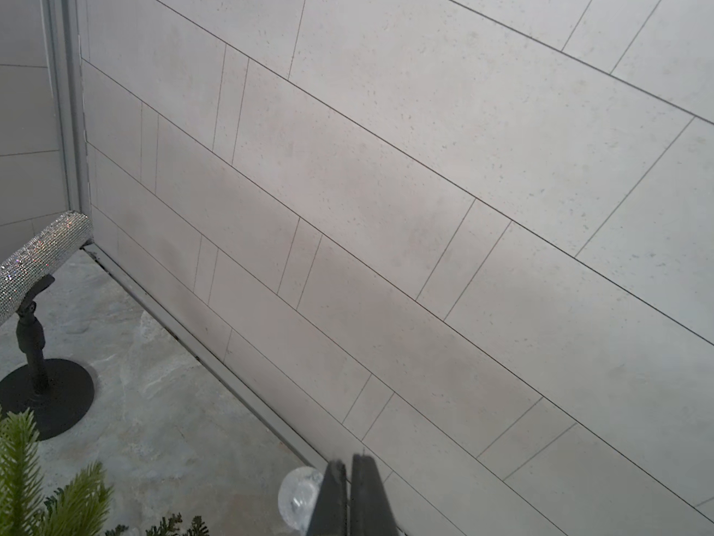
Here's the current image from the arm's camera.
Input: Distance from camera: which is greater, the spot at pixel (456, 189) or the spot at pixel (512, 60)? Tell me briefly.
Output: The spot at pixel (456, 189).
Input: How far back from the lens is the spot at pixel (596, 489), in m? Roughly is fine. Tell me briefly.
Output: About 0.39 m.
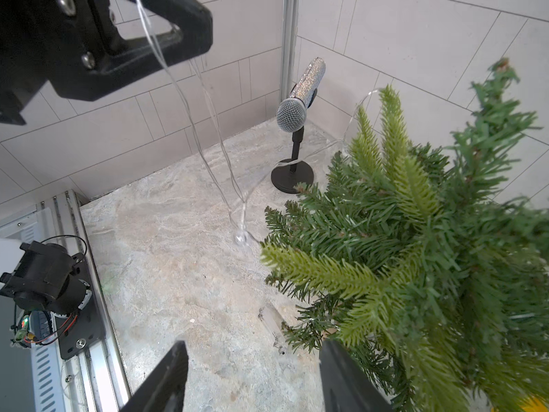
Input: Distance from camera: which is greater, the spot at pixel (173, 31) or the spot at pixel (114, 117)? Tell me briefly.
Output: The spot at pixel (114, 117).
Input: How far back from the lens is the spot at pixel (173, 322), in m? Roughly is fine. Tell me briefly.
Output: About 0.42 m.
